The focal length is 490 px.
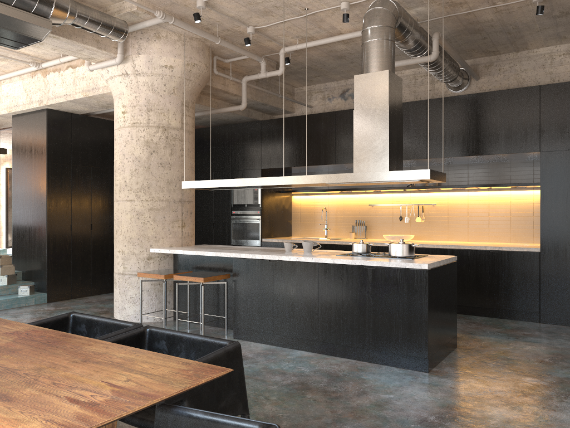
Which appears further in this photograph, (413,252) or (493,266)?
(493,266)

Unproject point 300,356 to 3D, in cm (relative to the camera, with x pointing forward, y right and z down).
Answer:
(478, 15, 138)

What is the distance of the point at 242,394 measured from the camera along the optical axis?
2.52 m

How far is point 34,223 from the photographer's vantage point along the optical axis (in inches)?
308

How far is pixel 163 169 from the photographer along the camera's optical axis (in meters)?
6.37

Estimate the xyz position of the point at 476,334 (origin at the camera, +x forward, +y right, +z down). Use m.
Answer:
(5.67, 2.20, 1.38)

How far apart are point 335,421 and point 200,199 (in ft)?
21.8

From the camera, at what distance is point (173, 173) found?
6443 millimetres

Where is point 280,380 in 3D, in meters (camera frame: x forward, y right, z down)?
(4.10, -0.04, 1.38)

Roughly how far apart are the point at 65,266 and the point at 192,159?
2970 mm

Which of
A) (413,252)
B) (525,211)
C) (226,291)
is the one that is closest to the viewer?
(413,252)

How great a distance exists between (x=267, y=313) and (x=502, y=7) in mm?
4437

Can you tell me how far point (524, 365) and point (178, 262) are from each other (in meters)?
4.10

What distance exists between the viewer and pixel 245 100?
7292 mm

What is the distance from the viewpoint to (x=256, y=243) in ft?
28.5

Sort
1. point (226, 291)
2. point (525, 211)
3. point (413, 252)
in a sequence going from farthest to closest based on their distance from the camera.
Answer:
point (525, 211)
point (226, 291)
point (413, 252)

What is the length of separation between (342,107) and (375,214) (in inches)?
79.9

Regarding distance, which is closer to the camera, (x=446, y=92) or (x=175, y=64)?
(x=175, y=64)

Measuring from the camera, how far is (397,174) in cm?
466

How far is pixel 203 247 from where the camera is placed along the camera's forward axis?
20.8 feet

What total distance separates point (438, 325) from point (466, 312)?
2469mm

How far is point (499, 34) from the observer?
663cm

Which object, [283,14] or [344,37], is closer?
[283,14]
